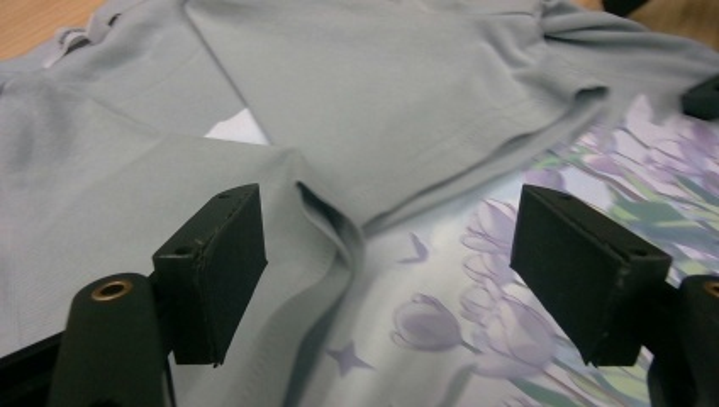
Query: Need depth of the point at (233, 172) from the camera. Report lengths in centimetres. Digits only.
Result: 16.5
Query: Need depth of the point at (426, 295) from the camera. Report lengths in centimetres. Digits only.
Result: 13.6
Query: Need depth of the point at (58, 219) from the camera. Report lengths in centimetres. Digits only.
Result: 15.7
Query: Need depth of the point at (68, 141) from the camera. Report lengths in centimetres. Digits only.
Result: 17.8
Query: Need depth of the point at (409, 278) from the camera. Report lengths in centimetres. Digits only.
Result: 14.0
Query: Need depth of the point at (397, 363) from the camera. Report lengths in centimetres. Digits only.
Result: 12.5
